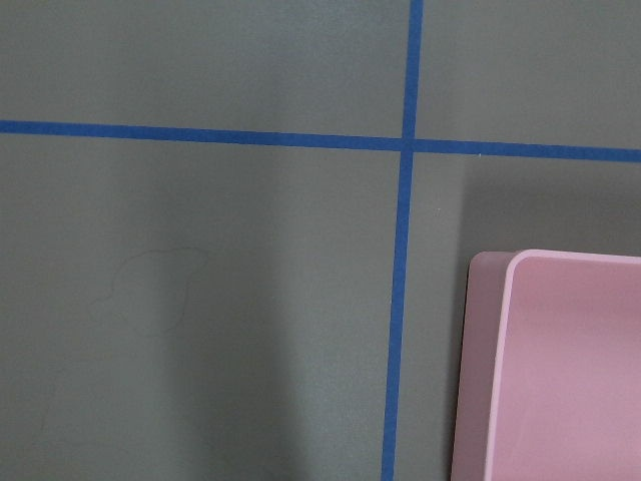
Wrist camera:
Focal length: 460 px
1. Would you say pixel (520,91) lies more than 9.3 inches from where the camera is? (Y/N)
Y
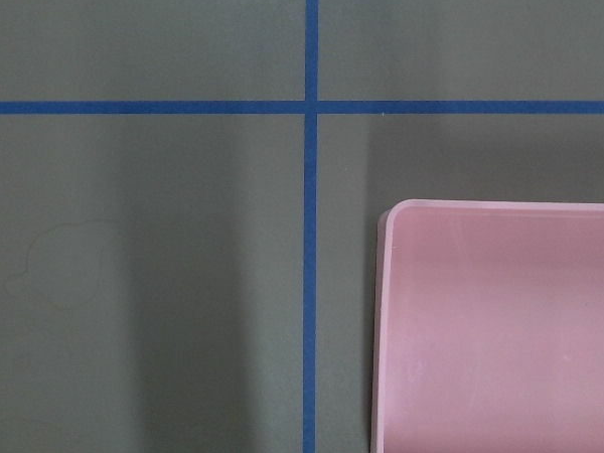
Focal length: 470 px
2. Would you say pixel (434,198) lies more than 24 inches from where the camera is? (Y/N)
N
